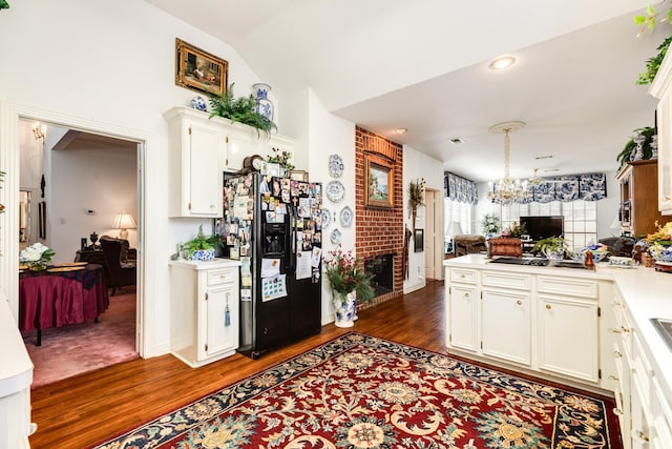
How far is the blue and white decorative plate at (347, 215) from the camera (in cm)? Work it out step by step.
Edges: (346, 205), (346, 228)
Physical size ≈ 29.7 cm
Apparent size = 228 - 205 = 23 px
Focal length ≈ 310 px
Distance = focal length · physical size / apparent size = 310 · 29.7 / 23 = 400.3 cm
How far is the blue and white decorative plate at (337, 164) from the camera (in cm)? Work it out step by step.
Edges: (336, 153), (336, 178)
Physical size ≈ 32.0 cm
Apparent size = 178 - 153 = 25 px
Distance = focal length · physical size / apparent size = 310 · 32.0 / 25 = 396.8 cm
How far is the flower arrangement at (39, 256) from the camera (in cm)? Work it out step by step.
Edges: (19, 255), (54, 255)
Physical size ≈ 35.5 cm
Apparent size = 54 - 19 = 35 px
Distance = focal length · physical size / apparent size = 310 · 35.5 / 35 = 314.4 cm
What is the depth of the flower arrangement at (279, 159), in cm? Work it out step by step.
Edges: (268, 155), (295, 167)
Physical size ≈ 33.5 cm
Apparent size = √((295 - 268)² + (167 - 155)²) = 30 px
Distance = focal length · physical size / apparent size = 310 · 33.5 / 30 = 346.2 cm
